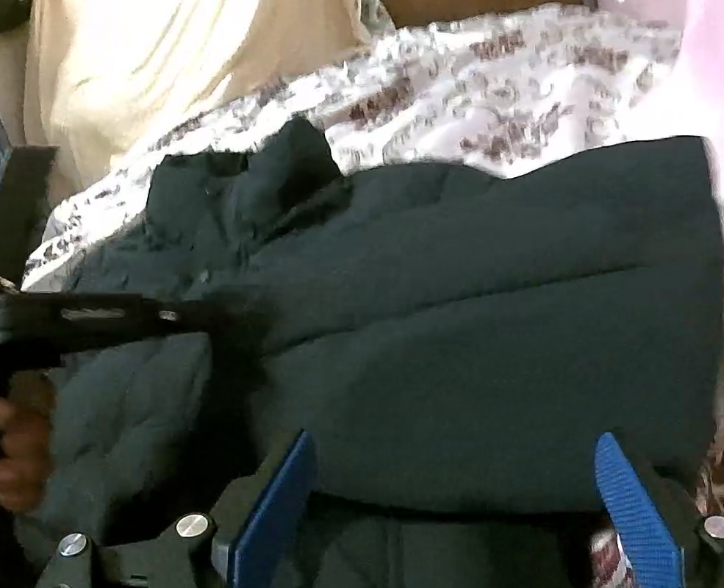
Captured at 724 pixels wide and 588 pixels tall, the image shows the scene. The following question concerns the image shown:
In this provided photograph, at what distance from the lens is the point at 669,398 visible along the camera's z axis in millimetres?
146

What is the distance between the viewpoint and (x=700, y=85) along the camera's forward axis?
0.395 m

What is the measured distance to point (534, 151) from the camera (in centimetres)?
44.9

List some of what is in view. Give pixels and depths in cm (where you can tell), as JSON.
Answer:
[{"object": "flowery bedspread", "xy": [522, 92], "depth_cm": 64.3}, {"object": "big dark puffy jacket", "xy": [493, 290]}]

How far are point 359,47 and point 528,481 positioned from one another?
4.928 ft

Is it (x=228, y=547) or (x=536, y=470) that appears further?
(x=536, y=470)

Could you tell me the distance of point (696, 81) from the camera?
0.405 metres

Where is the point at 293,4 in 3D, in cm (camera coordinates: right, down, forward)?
(-25.4, -89.2, 118.5)

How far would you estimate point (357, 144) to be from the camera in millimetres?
629

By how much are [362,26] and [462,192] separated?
4.134ft

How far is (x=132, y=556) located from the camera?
70 millimetres

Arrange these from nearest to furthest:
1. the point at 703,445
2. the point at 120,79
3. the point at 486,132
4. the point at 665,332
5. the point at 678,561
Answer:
the point at 678,561, the point at 703,445, the point at 665,332, the point at 486,132, the point at 120,79

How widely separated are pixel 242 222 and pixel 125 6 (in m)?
1.272

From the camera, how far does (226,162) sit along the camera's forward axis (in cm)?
50.5

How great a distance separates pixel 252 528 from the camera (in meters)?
0.075

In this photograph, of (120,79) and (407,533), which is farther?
(120,79)

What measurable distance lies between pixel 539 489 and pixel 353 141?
590mm

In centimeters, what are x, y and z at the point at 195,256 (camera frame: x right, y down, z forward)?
(-17.7, -4.0, 45.6)
